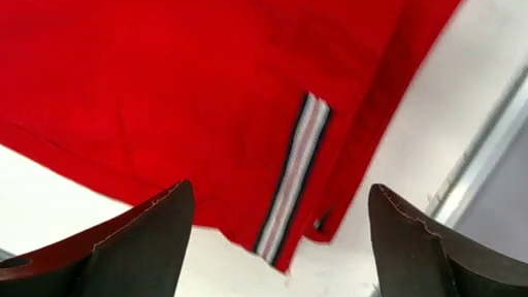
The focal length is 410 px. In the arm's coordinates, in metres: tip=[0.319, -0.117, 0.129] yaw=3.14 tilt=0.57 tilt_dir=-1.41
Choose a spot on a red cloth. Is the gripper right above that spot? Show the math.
Red cloth: pixel (231, 44)
Where the gripper would land: (301, 133)
Offset right in the picture ~ -0.042 m
Offset up in the picture ~ 0.046 m
Picture right, in the arm's axes = (cos(yaw), sin(yaw)) = (cos(3.14), sin(3.14)) = (-1.000, 0.002)
Picture up, in the arm's axes = (-sin(yaw), cos(yaw)) = (-0.002, -1.000)
Move = offset right * picture right + offset up * picture up = -0.042 * (-1.000, 0.002) + 0.046 * (-0.002, -1.000) = (0.042, -0.046) m
Target = tip + move = (0.319, -0.117) + (0.042, -0.046) = (0.361, -0.163) m
Length of the move = sqrt(0.042**2 + (-0.046)**2) = 0.062 m
Lined up (within 0.02 m)? 0.062 >= 0.02, so no
